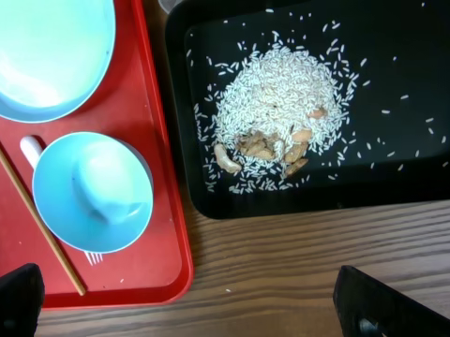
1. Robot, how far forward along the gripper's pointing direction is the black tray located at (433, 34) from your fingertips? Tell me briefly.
20.1 centimetres forward.
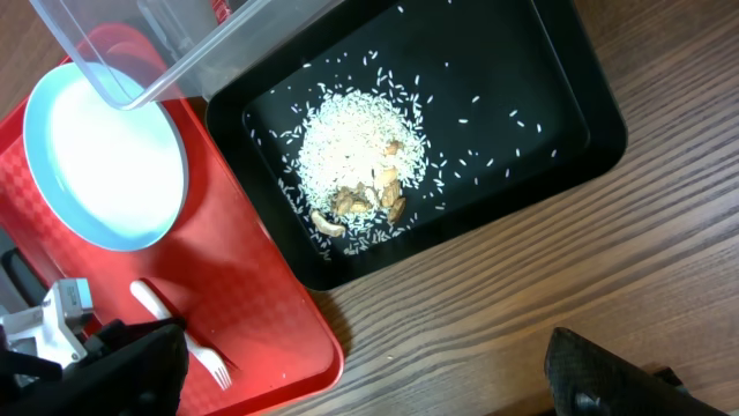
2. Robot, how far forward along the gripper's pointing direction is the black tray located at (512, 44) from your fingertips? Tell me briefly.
22.5 centimetres forward.
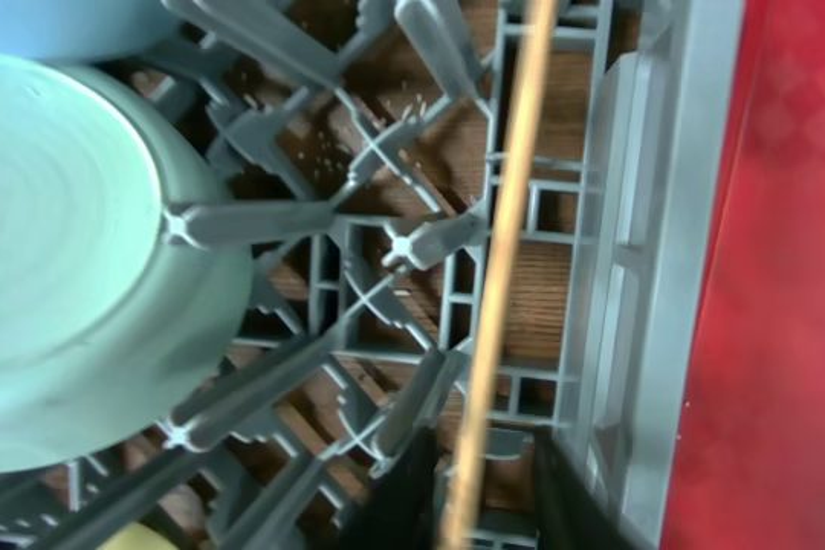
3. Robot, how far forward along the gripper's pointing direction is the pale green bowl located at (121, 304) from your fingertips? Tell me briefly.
3.2 centimetres forward.
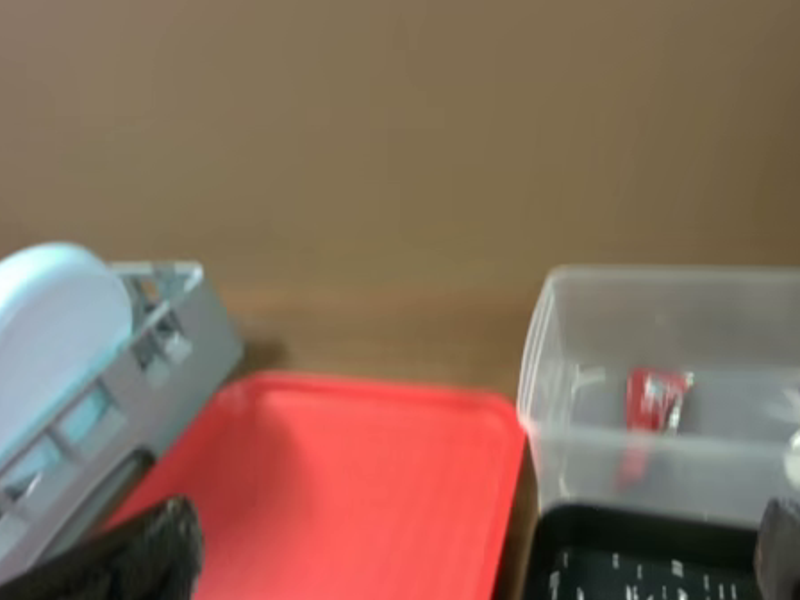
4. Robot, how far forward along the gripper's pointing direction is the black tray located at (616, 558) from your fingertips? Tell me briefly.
20.4 centimetres forward.
